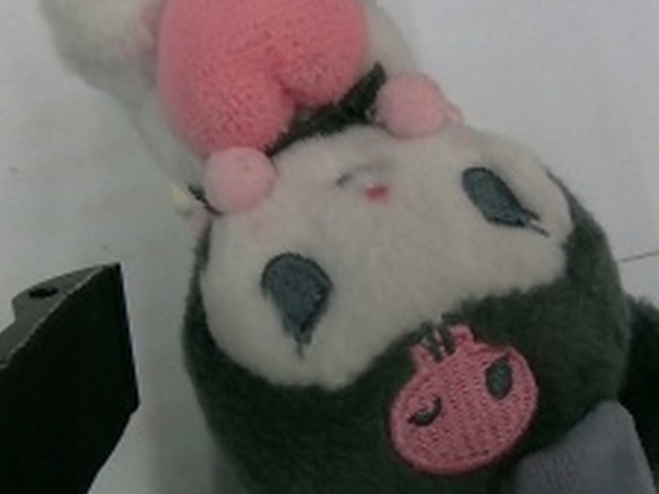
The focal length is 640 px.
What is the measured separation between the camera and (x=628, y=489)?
0.255ft

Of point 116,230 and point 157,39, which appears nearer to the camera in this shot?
point 157,39

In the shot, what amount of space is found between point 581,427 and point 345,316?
3.3cm

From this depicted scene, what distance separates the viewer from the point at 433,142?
0.09m

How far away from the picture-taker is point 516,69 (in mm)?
141

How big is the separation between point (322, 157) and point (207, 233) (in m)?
0.02

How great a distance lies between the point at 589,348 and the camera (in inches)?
3.15

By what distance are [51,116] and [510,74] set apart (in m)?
0.10

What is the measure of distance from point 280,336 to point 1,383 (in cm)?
3.0

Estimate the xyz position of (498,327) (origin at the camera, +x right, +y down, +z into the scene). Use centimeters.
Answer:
(2.1, 1.0, 7.7)

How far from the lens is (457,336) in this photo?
7.7 cm

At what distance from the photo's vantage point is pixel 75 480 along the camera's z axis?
0.08m

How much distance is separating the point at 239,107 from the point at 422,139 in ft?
0.08

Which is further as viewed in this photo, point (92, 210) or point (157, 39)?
point (92, 210)

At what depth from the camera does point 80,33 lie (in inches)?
3.54

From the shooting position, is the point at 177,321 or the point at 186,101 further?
the point at 177,321

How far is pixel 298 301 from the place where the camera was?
0.258ft

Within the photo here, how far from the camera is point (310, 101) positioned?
8.7 centimetres

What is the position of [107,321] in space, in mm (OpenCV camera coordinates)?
(-30, 10, 87)

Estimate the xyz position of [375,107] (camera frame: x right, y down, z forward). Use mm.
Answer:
(7, -19, 89)

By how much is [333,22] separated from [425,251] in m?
0.03
